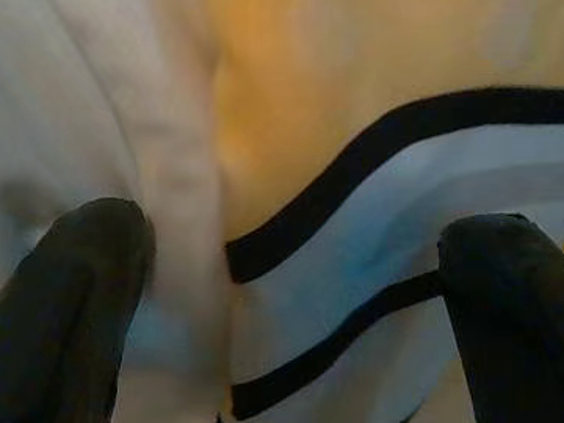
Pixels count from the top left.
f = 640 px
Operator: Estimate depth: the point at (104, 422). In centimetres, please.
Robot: 8.0 centimetres
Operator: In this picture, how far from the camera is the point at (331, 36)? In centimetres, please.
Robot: 9.4 centimetres
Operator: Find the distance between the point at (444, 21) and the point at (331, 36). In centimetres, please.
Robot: 2.1 centimetres
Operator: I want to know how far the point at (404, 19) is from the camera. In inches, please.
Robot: 3.9 inches
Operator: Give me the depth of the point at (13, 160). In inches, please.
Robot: 3.7 inches
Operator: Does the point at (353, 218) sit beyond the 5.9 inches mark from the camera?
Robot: no
